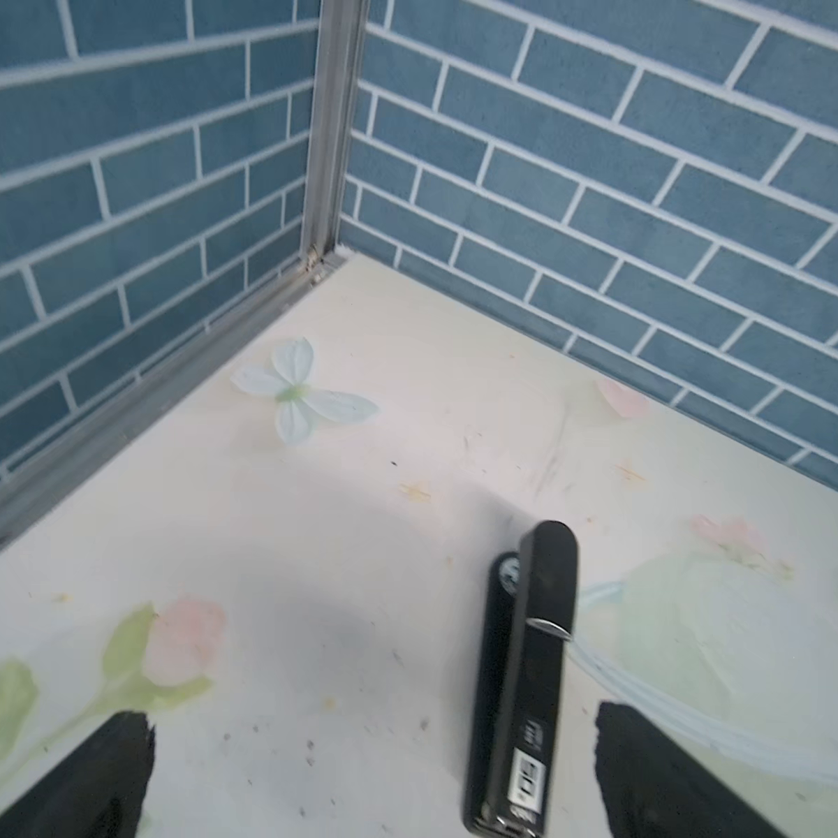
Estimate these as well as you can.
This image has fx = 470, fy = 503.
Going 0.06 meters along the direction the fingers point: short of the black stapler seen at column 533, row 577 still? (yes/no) yes
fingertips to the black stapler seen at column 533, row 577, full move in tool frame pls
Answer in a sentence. The TCP reaches the black stapler seen at column 533, row 577 after a tool-frame translation of 8.5 centimeters to the right, 8.8 centimeters down and 13.1 centimeters forward.
